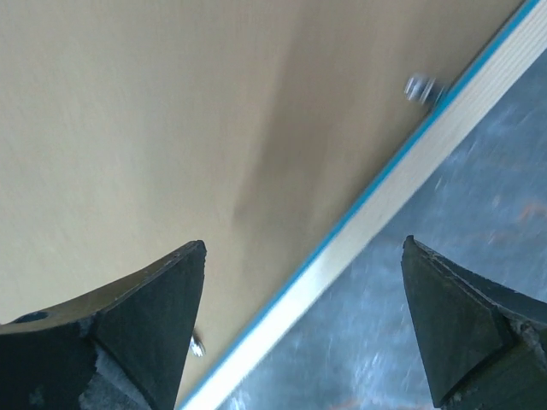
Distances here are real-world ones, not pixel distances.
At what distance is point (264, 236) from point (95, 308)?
114mm

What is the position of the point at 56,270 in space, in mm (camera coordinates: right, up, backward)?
(-116, -35, -208)

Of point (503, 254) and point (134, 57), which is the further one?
point (503, 254)

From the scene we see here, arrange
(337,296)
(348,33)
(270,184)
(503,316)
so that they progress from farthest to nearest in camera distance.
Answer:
(337,296) → (270,184) → (348,33) → (503,316)

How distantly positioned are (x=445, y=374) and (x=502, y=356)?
34mm

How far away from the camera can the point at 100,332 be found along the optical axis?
0.251 ft

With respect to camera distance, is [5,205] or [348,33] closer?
[348,33]

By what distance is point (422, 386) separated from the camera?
228 millimetres

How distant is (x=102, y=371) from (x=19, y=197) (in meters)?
0.15

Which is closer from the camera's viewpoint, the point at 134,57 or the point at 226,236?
the point at 134,57

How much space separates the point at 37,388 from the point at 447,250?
184mm

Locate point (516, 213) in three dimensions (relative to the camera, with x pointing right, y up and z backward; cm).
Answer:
(12.6, -0.4, -18.0)

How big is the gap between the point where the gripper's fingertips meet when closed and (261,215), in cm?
4.4

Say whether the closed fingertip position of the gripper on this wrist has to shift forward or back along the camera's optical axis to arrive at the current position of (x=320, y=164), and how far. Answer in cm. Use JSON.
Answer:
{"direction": "forward", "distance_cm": 2.8}

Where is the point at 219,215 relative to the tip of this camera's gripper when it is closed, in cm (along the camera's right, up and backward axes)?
(-3.9, 1.2, -4.0)

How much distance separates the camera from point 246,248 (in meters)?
0.20

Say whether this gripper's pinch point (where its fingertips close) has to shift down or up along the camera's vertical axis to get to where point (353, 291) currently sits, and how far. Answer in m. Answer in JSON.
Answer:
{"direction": "down", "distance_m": 0.031}

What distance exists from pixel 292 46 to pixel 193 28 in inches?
1.65

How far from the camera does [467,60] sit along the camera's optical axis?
0.15 metres

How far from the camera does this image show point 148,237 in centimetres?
19.7

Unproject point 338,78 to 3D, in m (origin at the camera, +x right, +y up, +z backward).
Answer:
(0.029, 0.056, -0.161)

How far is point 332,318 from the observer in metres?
0.21

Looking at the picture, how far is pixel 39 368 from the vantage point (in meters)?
0.06

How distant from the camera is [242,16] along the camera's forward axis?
0.508ft

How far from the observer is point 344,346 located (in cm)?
21.9

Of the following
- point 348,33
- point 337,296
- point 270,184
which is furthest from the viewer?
point 337,296

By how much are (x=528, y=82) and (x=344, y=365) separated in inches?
7.21
